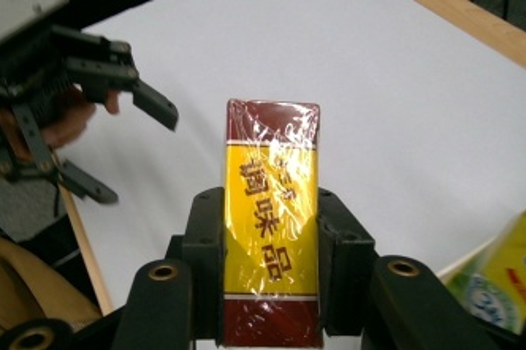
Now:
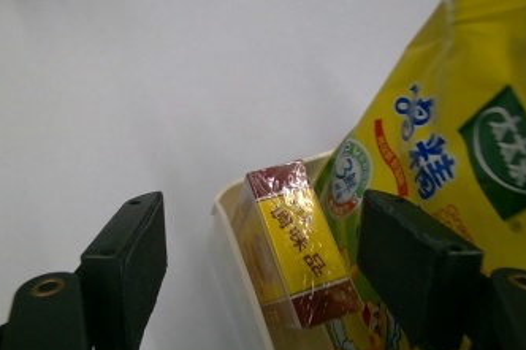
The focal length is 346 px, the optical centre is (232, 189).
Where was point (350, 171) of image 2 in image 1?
[491, 305]
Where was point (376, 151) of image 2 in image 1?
[517, 294]
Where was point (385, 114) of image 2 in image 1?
[516, 266]
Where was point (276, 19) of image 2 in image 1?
[352, 129]
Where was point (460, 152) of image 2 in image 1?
out of view
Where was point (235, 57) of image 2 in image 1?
[327, 177]
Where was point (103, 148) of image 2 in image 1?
hidden
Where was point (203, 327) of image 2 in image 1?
out of view
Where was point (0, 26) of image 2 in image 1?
[138, 202]
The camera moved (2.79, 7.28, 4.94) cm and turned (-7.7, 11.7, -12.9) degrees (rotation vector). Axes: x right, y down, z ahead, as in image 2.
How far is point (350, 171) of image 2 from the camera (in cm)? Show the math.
Same point in image 1: (491, 305)
Lens distortion: small
Without the rotation = (491, 305) rotated by (7.7, -11.7, 12.9) degrees = (365, 285)
Shift in y = 285 - 171 = 114 px
Pixels from centre = 285 - 189 = 96 px
Depth = (focal length × move down - pixels from centre × move ahead) / shift = (346 × 7.28 - 96 × 4.94) / 114 = (2518.88 - 474.24) / 114 = 2044.64 / 114 = 17.9 cm
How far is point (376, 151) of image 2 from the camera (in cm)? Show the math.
Same point in image 1: (517, 294)
Lens distortion: small
Without the rotation = (517, 294) rotated by (7.7, -11.7, 12.9) degrees = (387, 280)
Shift in y = 280 - 151 = 129 px
Pixels from centre = 280 - 189 = 91 px
Depth = (focal length × move down - pixels from centre × move ahead) / shift = (346 × 7.28 - 91 × 4.94) / 129 = (2518.88 - 449.54) / 129 = 2069.34 / 129 = 16.0 cm
